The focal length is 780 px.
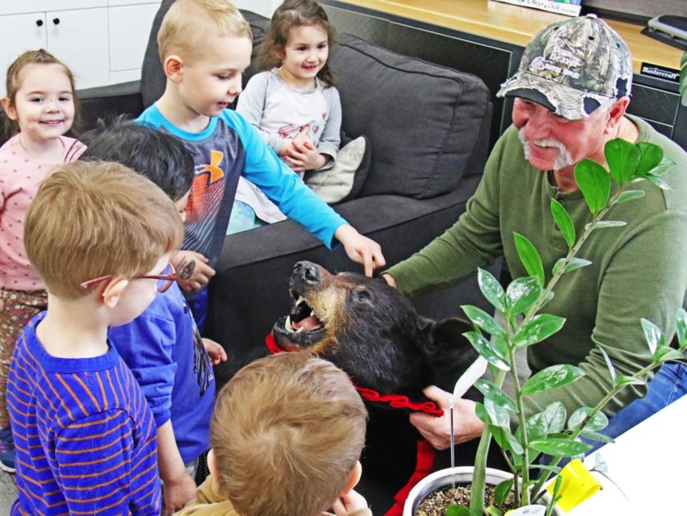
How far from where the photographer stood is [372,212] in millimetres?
2193

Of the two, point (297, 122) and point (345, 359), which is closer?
point (345, 359)

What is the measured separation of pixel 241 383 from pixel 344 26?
7.08 ft

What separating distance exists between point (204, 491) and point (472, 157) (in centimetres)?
151

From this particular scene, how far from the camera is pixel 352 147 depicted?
2.36m

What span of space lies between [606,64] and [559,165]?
0.69 feet

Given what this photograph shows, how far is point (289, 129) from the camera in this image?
238cm

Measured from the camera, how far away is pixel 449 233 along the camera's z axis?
1.88m

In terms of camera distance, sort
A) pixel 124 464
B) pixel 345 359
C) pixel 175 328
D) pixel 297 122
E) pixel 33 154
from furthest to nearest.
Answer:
pixel 297 122, pixel 33 154, pixel 345 359, pixel 175 328, pixel 124 464

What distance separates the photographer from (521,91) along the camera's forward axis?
4.92ft

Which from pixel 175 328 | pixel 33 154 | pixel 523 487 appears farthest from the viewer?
pixel 33 154

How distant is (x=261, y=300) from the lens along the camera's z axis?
1988 millimetres

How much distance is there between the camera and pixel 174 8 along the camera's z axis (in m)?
1.80

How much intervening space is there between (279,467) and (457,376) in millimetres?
853

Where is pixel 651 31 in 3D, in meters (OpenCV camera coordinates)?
(1.00, -0.74, 2.55)

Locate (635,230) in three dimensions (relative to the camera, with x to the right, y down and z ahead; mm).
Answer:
(545, -52, 1468)

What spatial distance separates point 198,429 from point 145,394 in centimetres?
26

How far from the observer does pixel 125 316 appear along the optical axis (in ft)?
3.83

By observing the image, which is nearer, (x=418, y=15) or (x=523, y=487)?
(x=523, y=487)

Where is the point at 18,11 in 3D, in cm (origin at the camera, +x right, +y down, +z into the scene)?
(-143, -108, 339)

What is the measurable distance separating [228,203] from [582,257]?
34.2 inches

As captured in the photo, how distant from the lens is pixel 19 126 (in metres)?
2.08

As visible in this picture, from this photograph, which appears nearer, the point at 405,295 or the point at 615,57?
the point at 615,57
